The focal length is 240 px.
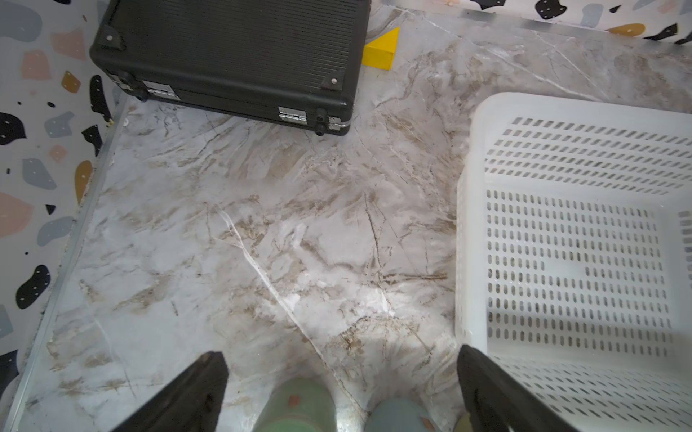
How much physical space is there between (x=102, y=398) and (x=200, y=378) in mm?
298

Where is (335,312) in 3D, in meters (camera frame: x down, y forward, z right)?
(0.096, 0.280, -0.008)

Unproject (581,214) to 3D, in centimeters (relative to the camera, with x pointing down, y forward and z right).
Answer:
(-1.1, 31.1, 30.8)

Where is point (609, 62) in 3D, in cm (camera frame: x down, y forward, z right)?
(-22.9, 36.6, 40.4)

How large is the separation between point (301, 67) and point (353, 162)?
11.8 centimetres

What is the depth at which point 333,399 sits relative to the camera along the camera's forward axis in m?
0.262

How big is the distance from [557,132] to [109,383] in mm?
524

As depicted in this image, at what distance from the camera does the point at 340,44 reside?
0.281 meters

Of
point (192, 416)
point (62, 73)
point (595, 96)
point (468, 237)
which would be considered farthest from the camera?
point (595, 96)

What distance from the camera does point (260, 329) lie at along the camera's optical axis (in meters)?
0.273

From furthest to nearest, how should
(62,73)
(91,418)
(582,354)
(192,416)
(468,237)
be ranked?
(62,73) → (582,354) → (91,418) → (468,237) → (192,416)

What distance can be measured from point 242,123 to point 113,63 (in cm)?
13.8

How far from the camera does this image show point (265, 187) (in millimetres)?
306

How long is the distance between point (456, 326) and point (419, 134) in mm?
230

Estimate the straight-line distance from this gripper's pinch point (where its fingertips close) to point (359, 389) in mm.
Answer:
209

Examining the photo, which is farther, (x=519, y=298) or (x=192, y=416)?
(x=519, y=298)

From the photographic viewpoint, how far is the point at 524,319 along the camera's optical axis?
0.283 meters

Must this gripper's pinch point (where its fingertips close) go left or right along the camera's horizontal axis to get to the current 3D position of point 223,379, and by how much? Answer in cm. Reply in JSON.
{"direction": "left", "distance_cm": 4.6}

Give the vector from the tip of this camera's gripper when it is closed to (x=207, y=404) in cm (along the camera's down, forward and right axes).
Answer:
(0.7, -1.3, -4.6)

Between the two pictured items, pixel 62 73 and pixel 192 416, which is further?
pixel 62 73

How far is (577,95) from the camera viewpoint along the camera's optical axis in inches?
13.85

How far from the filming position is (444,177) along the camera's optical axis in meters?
0.318

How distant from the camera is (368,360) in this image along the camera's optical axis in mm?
271

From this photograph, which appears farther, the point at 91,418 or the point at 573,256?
the point at 573,256

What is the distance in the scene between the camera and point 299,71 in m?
0.272

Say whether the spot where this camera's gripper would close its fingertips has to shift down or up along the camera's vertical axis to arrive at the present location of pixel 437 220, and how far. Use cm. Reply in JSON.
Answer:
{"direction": "up", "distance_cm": 5.3}

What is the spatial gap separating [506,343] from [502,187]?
177 mm
